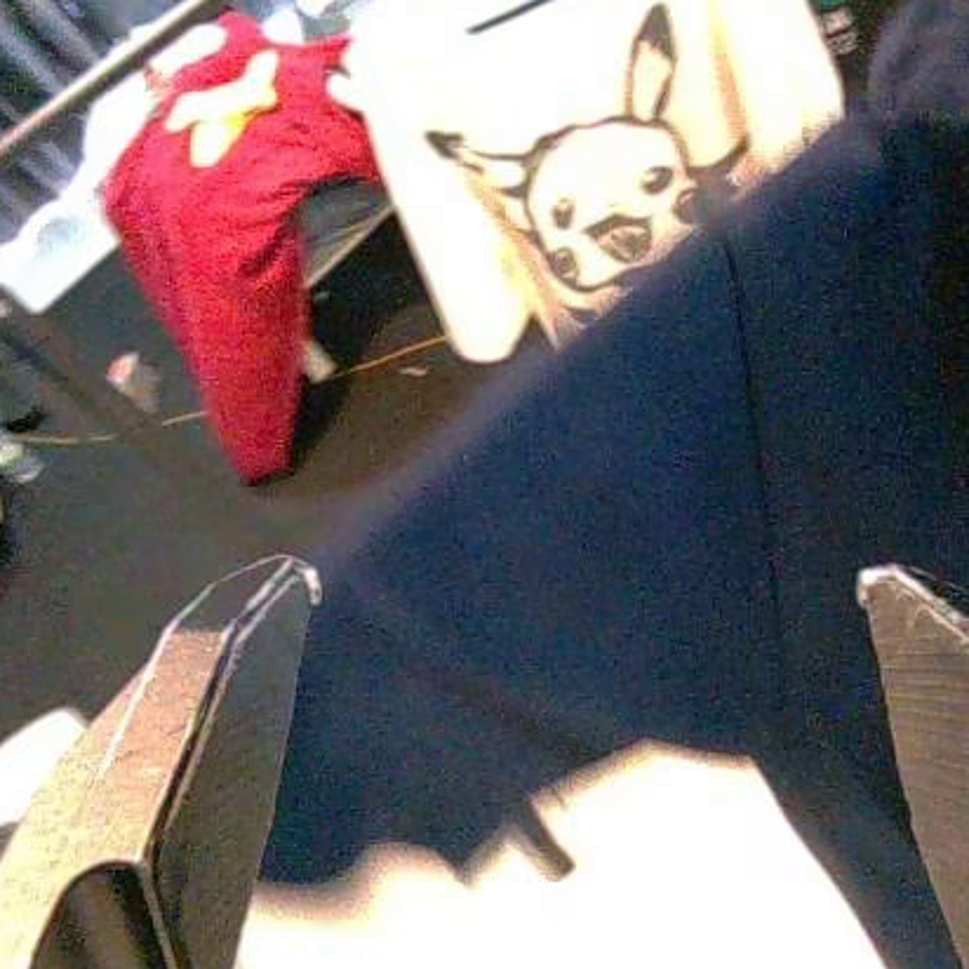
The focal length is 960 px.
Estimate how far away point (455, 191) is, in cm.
90.2
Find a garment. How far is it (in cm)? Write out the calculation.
Position in the image: (570, 102)
Edge pixels: (393, 201), (817, 26)
Apparent span = √((817 - 393)² + (201 - 26)²) = 459 px
Actual span ≈ 40.7 cm
Depth = focal length · actual span / apparent span = 960 · 40.7 / 459 = 85.1 cm
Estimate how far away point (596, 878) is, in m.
1.050
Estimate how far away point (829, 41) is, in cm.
90.4
